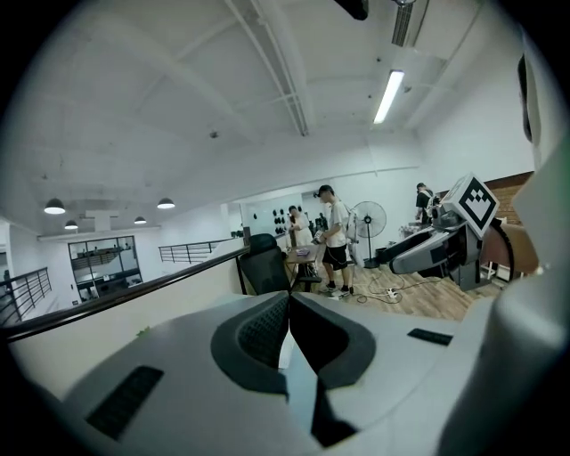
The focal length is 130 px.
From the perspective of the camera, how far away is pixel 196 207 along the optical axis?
4.342 m

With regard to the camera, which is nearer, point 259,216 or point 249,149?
point 249,149

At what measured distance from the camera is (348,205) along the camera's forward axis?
10.158 ft

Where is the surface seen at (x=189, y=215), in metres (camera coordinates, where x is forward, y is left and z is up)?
(4.776, 3.993, 0.411)

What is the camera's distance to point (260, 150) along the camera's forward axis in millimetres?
3527

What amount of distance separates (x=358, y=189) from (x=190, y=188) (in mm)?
5533

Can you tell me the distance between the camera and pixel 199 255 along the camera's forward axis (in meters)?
4.834

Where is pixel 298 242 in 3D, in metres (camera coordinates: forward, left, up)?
(3.236, -0.288, -0.408)

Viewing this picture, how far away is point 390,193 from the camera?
275.5cm

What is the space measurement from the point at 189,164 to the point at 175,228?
3131 millimetres

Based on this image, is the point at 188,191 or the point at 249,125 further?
the point at 188,191

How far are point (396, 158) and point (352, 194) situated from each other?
153.7 cm

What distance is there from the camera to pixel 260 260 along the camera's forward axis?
1222 mm

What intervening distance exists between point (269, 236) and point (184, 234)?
5.536 meters

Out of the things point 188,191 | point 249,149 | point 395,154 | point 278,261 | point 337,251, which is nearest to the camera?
point 278,261

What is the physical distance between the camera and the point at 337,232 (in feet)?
5.761

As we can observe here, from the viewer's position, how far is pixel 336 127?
116.19 inches

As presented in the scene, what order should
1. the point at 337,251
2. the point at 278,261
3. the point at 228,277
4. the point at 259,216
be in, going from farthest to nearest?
the point at 259,216, the point at 337,251, the point at 278,261, the point at 228,277

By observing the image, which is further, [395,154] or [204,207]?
[204,207]

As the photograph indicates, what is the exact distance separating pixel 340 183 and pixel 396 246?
328.2cm

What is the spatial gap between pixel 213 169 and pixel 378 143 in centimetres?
495.5

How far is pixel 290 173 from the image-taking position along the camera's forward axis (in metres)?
3.394

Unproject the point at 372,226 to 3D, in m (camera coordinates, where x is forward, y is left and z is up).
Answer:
(2.737, -1.938, -0.015)
